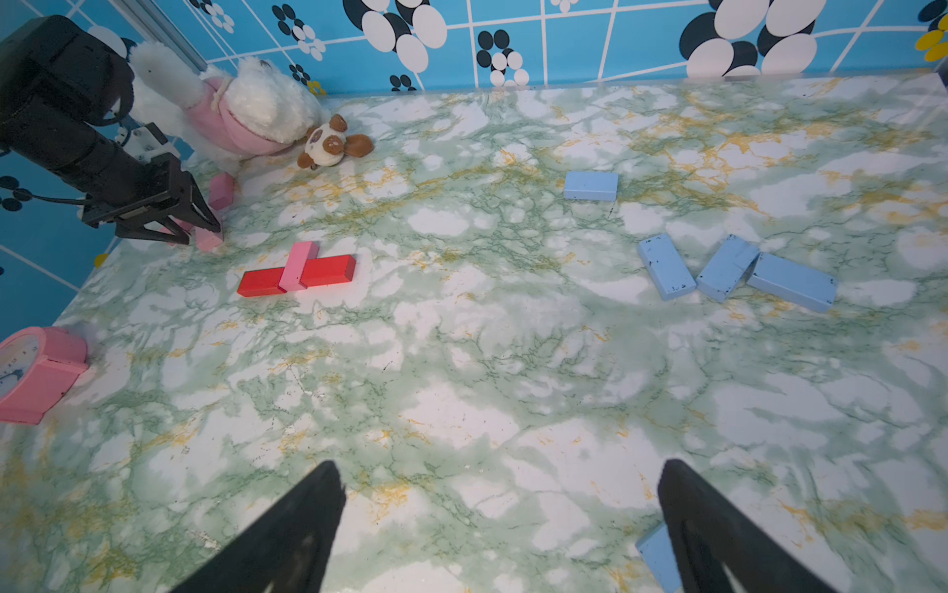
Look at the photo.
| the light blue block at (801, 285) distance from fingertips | 33.9cm |
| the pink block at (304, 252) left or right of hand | left |
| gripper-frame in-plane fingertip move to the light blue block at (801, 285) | right 26.9cm, down 3.9cm |
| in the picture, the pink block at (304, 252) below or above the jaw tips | above |
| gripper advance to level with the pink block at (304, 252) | 33.4cm |
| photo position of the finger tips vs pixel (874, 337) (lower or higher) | lower |
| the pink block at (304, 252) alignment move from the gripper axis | left 24.4cm, down 6.0cm |
